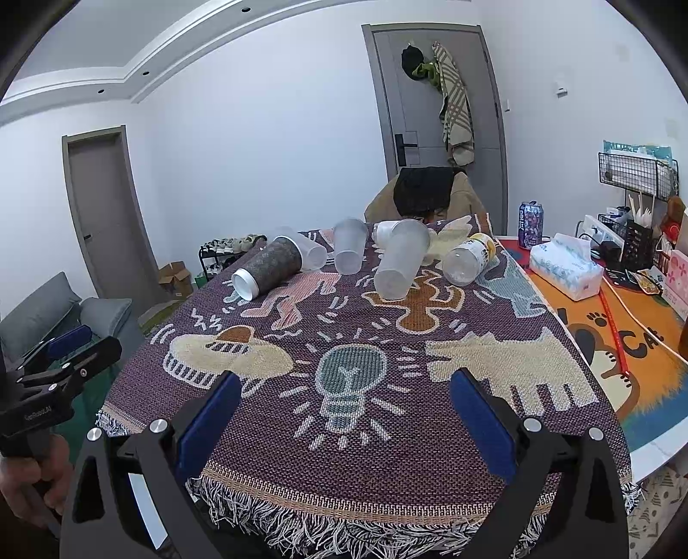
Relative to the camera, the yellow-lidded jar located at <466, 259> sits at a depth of 39.9 cm.
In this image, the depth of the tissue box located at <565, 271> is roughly 33.0 cm.
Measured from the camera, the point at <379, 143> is 163.8 cm away.
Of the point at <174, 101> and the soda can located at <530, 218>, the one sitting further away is the point at <174, 101>.
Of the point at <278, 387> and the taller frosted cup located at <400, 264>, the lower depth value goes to the point at <278, 387>.
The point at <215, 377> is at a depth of 30.4 cm.
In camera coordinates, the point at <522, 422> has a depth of 6.3 cm.
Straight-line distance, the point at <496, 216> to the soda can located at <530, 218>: 147.1 cm.
